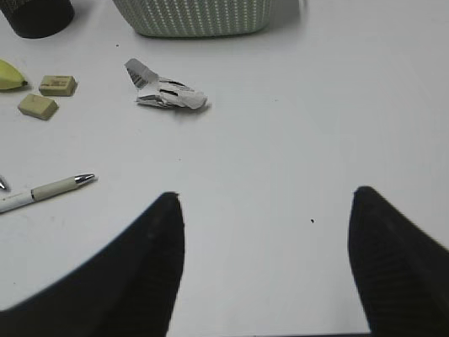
Given the gripper's current pointing direction, how far ahead of the fingertips is the paper at (164, 91) (centimetres)?
31.8 centimetres
Is the paper at (164, 91) on the left or right of the gripper as seen in the photo?
left
